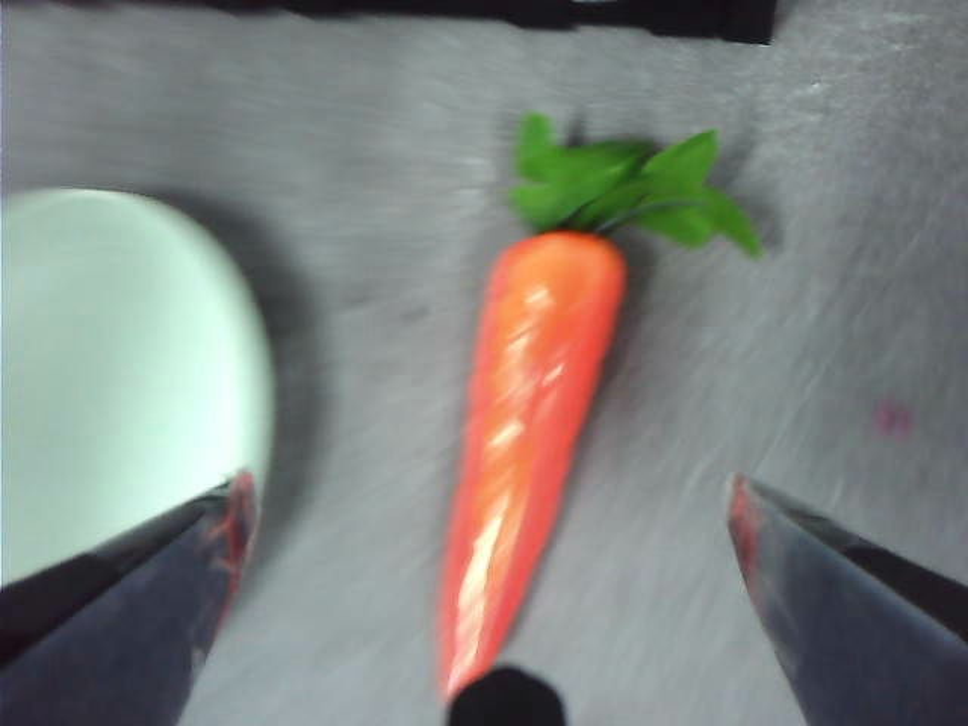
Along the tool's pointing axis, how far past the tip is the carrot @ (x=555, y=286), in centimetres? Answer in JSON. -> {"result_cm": 8.0}
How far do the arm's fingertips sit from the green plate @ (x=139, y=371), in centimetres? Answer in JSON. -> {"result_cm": 20.0}
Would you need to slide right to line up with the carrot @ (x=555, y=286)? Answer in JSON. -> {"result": true}
